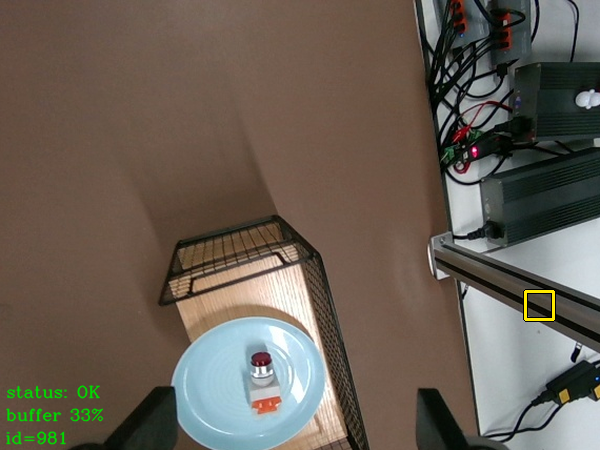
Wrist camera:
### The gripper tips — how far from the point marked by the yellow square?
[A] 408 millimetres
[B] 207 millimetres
[A]

